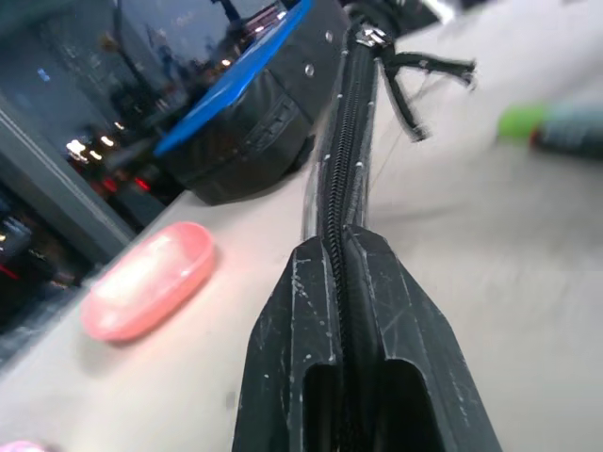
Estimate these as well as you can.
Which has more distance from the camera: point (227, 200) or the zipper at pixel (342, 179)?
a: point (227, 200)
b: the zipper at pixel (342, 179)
a
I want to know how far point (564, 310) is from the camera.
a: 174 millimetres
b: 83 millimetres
a
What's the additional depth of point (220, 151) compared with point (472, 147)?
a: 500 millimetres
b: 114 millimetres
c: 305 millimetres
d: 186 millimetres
b
